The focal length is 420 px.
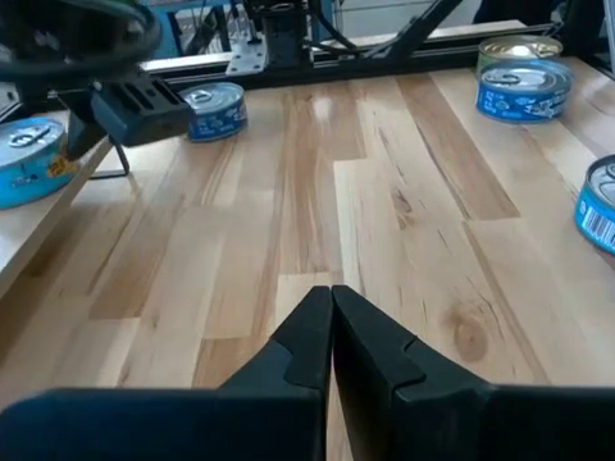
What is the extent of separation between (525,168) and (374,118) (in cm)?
16.4

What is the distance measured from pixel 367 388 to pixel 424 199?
275 millimetres

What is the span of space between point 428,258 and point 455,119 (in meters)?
0.212

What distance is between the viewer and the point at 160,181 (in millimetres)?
392

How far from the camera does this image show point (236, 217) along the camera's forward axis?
1.103 ft

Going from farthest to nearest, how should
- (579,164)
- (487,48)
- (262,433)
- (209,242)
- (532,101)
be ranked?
(487,48)
(532,101)
(579,164)
(209,242)
(262,433)

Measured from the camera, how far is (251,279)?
0.280 meters

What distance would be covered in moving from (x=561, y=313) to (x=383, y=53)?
40.8cm

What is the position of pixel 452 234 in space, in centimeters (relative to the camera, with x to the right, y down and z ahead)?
(10.2, 0.3, 29.4)

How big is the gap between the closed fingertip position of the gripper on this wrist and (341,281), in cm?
16.2

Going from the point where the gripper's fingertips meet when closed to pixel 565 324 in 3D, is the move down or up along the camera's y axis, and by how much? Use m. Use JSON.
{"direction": "down", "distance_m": 0.031}

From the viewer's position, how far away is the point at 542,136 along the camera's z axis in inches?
15.21

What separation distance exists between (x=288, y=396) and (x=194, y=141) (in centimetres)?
44.5

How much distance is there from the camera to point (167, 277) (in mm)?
290

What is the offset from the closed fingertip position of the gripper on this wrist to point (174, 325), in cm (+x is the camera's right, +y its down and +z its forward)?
(-9.0, 3.9, 14.5)

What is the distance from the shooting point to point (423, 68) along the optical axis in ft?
1.765

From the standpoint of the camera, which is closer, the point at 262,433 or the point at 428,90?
the point at 262,433

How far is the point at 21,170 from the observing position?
0.955 ft

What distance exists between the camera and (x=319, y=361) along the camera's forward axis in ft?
0.214

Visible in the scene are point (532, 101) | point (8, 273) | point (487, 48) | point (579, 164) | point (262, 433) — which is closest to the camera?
point (262, 433)

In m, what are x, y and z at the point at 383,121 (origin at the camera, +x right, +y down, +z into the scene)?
(0.080, -0.116, 0.444)

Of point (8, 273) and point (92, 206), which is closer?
point (8, 273)

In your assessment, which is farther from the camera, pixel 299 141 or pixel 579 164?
pixel 299 141

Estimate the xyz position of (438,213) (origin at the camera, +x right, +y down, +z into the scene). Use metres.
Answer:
(0.098, -0.013, 0.315)

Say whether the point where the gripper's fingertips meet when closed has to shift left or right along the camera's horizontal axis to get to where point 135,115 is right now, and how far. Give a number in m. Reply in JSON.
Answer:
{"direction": "left", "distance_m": 0.101}

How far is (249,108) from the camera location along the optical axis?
0.506m

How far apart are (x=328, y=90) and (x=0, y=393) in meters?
0.447
